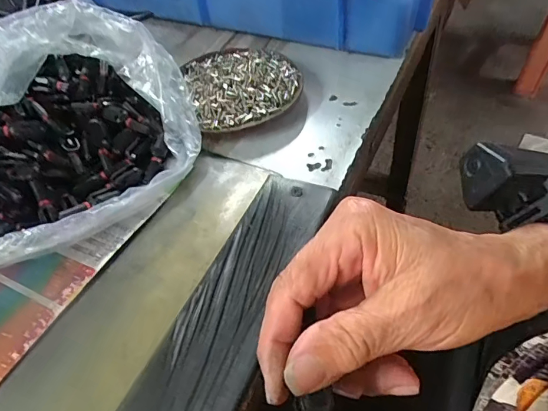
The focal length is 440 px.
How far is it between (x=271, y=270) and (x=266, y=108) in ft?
0.490

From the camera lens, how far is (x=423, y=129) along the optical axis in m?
1.297

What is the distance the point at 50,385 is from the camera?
0.743 ft

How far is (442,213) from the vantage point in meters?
1.116

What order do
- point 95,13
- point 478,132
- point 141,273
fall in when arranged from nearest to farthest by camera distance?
1. point 141,273
2. point 95,13
3. point 478,132

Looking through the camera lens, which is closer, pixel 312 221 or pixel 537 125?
pixel 312 221

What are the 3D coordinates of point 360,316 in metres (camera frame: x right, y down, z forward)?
(0.032, 0.041, 0.166)

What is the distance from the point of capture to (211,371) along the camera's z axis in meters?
0.216

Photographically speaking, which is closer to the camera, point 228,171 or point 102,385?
point 102,385

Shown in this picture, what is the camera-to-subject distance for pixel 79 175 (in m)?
0.313

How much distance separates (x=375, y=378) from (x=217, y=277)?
102mm

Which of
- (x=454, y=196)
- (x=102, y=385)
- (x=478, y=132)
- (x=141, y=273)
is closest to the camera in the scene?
(x=102, y=385)

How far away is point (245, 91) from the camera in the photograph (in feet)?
1.164

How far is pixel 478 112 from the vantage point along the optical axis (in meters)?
1.336

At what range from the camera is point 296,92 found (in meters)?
0.354

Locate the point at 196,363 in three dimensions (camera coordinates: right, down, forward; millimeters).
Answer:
(-38, 78, 219)

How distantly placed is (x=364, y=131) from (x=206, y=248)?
0.498 feet

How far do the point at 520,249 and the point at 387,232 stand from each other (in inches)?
2.52

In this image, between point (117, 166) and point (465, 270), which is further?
point (117, 166)

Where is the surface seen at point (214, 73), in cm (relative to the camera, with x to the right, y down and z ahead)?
(-4.9, -10.9, 36.9)

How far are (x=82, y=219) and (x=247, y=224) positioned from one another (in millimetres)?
100

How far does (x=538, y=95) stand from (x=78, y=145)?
57.38 inches

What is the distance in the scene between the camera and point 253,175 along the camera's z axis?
12.47 inches
